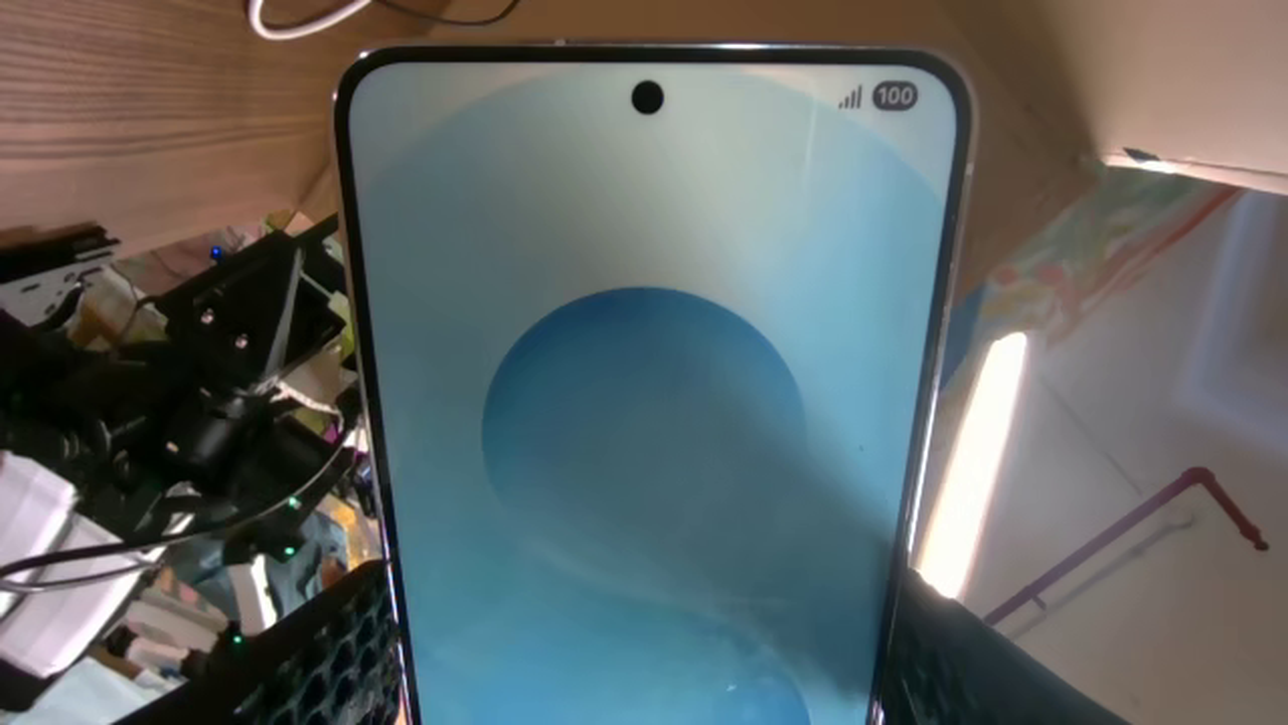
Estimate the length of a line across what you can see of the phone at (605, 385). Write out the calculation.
True size: about 7.1 cm
Edges: (363, 385), (932, 385)
Apparent size = 932 - 363 = 569 px
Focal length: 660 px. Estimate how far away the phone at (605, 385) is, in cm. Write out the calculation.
Depth = focal length * true size / apparent size = 660 * 7.1 / 569 = 8.2 cm
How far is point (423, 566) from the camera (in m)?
0.09
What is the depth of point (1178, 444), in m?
2.58
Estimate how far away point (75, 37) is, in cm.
37.7
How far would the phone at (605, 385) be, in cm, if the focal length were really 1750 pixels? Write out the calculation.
Depth = focal length * true size / apparent size = 1750 * 7.1 / 569 = 21.8 cm
